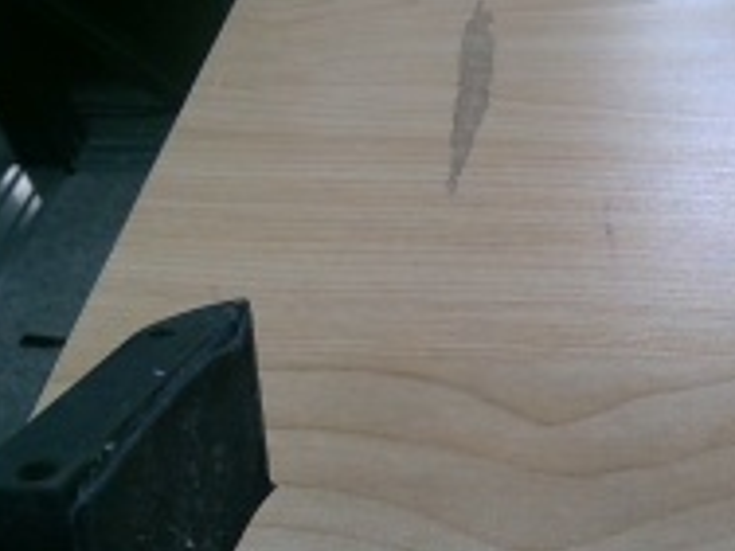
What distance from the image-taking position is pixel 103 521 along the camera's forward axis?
0.228 feet

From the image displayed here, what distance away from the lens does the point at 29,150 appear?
4.560 feet

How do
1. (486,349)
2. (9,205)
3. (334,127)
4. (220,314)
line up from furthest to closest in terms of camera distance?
(9,205) > (334,127) > (486,349) > (220,314)

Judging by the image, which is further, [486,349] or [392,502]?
[486,349]

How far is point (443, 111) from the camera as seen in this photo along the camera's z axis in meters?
0.222

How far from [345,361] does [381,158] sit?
6.5 centimetres

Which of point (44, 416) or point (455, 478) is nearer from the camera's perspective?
point (44, 416)

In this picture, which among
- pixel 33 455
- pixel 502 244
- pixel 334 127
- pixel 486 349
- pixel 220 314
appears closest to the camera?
pixel 33 455

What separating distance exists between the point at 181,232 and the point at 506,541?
0.106m

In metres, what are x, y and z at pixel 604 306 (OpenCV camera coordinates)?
(0.047, 0.006, 0.164)

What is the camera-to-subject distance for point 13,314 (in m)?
1.246

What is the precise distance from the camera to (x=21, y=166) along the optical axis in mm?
1404

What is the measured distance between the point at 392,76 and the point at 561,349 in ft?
0.357

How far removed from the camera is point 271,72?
247mm

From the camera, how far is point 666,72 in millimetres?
223

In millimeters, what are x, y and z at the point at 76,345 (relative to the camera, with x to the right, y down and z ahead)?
(-55, 14, 176)

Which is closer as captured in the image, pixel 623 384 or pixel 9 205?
pixel 623 384

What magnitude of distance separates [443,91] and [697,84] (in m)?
0.068

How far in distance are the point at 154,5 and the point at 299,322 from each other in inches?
50.45

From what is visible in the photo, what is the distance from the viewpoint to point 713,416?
0.141 metres

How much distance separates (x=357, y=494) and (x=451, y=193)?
0.081 meters

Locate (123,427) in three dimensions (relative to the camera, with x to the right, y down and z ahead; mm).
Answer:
(-20, 13, 76)

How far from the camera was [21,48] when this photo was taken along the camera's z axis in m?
1.311
